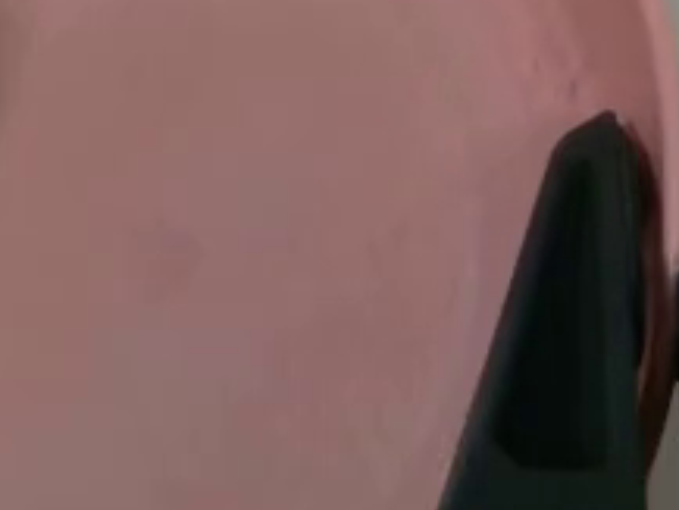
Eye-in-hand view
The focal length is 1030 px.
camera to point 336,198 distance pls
158 mm

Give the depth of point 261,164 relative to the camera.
167 mm

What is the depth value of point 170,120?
176 mm

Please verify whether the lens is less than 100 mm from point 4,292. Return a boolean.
False

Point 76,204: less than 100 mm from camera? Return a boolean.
False

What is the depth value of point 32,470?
180 mm

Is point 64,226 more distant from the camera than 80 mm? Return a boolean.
True

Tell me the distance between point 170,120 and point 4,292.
41 mm

